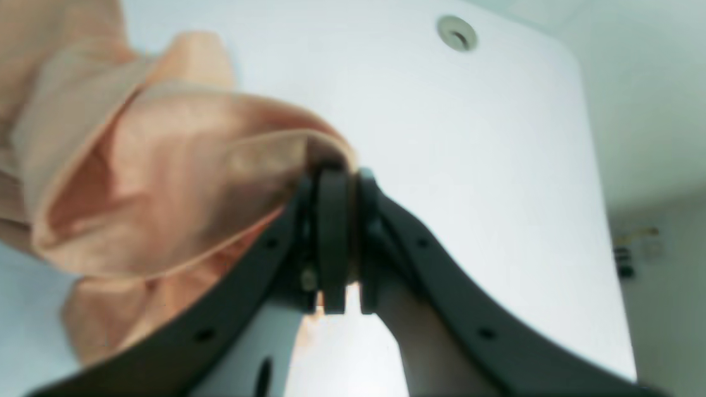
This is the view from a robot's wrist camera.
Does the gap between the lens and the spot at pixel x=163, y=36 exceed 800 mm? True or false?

False

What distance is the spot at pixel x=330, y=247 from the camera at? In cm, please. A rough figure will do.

9 cm

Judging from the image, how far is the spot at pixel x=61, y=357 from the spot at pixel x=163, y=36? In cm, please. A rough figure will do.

28 cm

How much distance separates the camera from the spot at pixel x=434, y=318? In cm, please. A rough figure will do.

6 cm

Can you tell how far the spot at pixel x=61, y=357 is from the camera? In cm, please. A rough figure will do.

22 cm

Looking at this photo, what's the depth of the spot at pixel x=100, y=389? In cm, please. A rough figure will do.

5 cm

